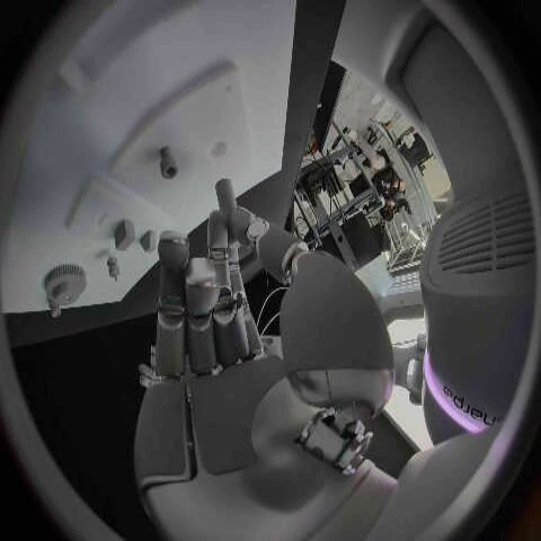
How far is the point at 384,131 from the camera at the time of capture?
1474 millimetres

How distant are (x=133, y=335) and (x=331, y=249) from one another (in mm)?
1389

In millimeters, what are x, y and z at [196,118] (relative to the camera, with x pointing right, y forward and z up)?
(-53, 87, 92)

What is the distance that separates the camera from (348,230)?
3.546 feet

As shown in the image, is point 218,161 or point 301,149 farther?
point 301,149

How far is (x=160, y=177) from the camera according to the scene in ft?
0.358

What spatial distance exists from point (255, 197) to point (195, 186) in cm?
14.0

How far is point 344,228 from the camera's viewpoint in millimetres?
1093

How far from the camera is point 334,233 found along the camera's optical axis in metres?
1.077

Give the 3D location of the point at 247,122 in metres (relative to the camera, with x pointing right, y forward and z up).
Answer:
(-0.018, 0.118, 0.112)

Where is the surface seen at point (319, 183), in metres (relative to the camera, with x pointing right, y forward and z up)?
(0.427, 1.102, 0.559)

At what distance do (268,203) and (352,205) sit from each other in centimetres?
98.7

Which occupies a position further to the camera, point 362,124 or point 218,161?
point 362,124

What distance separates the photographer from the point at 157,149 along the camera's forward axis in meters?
0.085

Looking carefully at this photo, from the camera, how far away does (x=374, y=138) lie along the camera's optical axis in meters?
1.593

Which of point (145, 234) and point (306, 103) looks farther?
point (145, 234)

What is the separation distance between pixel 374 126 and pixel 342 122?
2.742ft

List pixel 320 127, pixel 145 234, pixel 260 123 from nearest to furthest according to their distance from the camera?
pixel 260 123 < pixel 145 234 < pixel 320 127

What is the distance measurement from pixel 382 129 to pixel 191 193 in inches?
107.25

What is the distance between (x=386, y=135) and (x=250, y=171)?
8.822ft

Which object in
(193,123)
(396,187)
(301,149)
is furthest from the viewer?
(396,187)

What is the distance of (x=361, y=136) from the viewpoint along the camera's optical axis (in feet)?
5.338

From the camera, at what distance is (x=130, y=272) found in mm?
192
